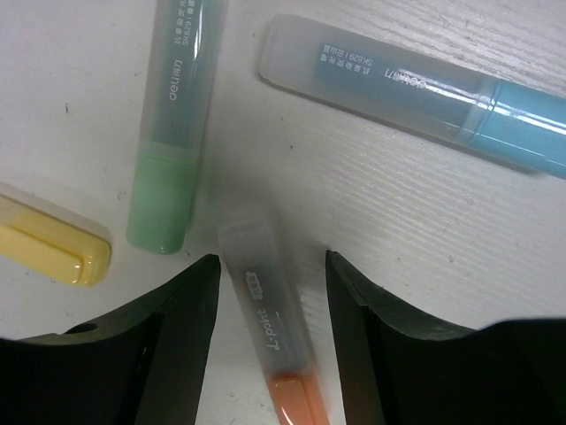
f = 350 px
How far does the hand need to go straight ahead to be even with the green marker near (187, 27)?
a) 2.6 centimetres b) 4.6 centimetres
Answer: b
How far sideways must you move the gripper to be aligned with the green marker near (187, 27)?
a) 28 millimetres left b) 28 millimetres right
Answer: a
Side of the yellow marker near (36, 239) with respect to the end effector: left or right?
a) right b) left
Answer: b
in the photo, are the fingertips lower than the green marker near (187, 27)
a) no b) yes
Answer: b
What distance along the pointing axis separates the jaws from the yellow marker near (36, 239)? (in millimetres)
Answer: 8 millimetres
